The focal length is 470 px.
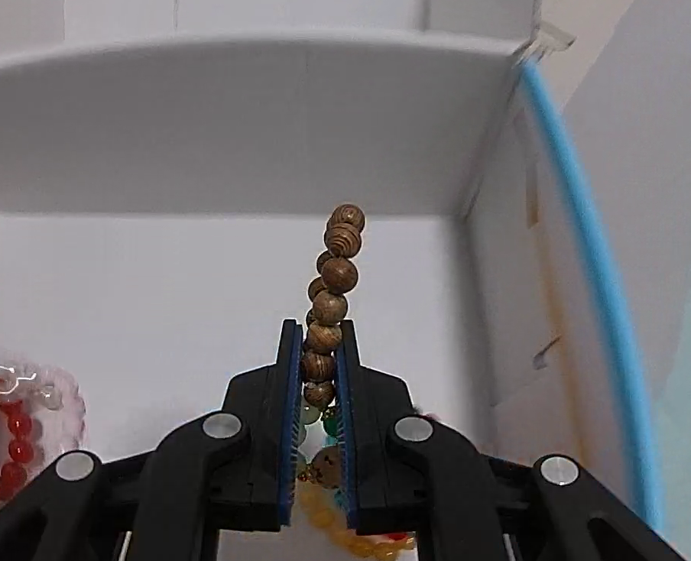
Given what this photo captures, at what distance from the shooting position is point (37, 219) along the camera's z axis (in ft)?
0.860

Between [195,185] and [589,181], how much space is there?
0.884 feet

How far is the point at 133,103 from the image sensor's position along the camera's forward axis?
192 millimetres

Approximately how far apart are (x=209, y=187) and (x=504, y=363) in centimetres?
17.8

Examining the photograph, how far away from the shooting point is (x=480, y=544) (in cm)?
5.8

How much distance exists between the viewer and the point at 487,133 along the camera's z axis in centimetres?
21.4

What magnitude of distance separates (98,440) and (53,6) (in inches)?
14.61

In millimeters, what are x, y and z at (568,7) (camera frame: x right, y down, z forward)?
(284, -327, 464)

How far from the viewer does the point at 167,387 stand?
0.221 metres

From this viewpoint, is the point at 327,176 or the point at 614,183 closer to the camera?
the point at 327,176

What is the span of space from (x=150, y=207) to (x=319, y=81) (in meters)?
0.135

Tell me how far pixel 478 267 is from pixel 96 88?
215mm

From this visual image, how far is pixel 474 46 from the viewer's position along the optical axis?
0.569 ft

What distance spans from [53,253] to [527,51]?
284 mm

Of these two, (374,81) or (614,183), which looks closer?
(374,81)

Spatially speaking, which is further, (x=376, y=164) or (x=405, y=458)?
(x=376, y=164)

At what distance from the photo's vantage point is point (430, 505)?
67mm

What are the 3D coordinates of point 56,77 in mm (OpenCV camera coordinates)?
(-134, -90, 173)

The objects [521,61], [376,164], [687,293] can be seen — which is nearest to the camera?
[521,61]

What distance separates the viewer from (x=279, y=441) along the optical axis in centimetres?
8.2

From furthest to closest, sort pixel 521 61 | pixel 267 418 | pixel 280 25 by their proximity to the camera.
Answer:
pixel 280 25 > pixel 521 61 > pixel 267 418

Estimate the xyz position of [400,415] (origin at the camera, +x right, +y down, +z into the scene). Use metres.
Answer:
(0.011, 0.027, 0.092)

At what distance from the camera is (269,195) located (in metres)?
0.254
